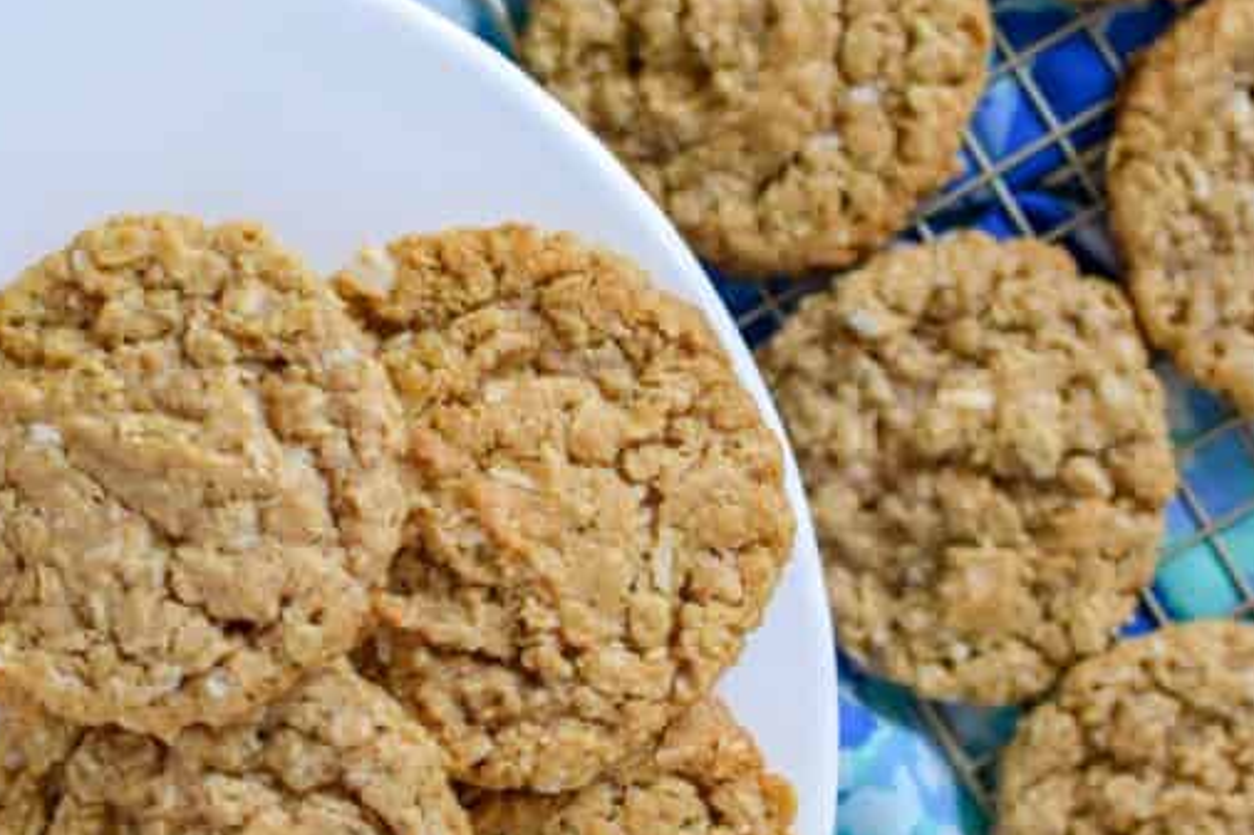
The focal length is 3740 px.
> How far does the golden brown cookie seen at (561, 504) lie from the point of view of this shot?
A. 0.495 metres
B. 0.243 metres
A
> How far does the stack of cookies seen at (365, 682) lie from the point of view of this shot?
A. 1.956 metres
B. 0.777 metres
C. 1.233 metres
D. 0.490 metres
D
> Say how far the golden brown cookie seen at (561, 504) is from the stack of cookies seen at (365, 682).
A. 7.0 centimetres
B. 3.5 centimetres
B
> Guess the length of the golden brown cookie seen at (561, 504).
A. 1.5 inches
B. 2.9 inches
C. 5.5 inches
B
